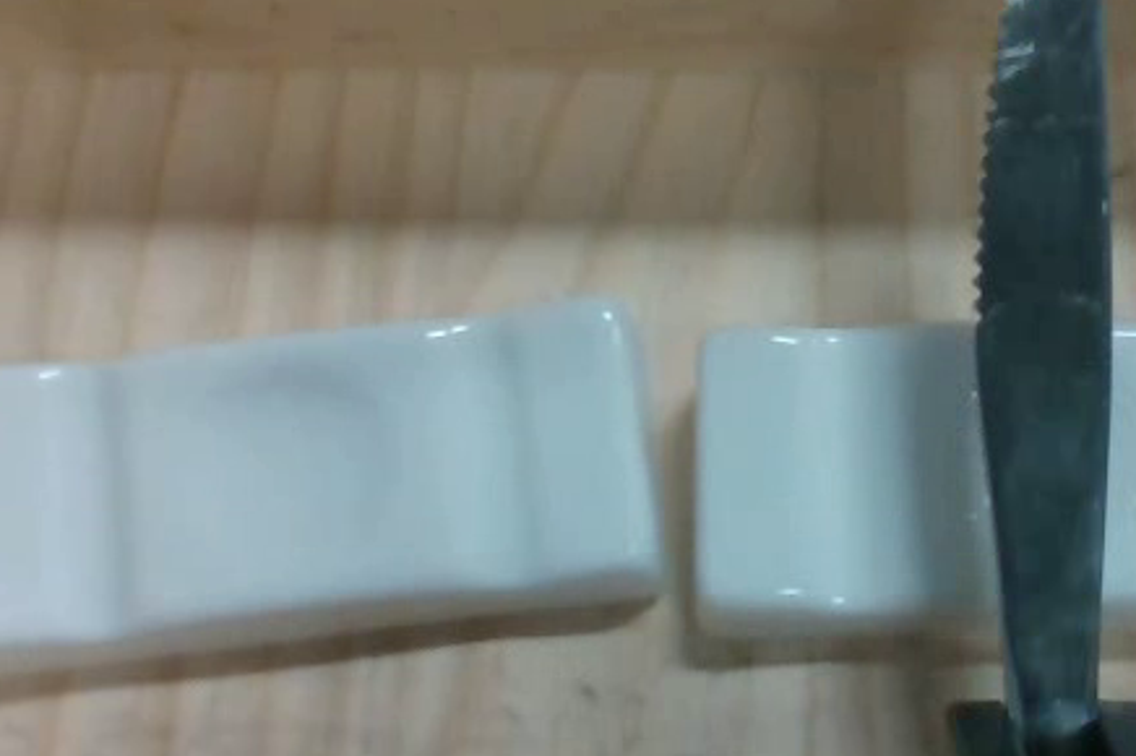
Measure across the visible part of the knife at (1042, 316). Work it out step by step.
Real span: about 1.5 cm
Endpoints: (978, 316), (1111, 316)
Span in pixels = 1111 - 978 = 133 px
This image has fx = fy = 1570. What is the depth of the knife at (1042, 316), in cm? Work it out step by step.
Distance from the camera = focal length * real span / span in pixels = 1570 * 1.5 / 133 = 17.7 cm
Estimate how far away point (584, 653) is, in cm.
24.1
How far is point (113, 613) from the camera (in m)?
0.23
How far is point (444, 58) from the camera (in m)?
0.27
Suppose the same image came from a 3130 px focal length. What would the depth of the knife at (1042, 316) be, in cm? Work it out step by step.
Distance from the camera = focal length * real span / span in pixels = 3130 * 1.5 / 133 = 35.3 cm
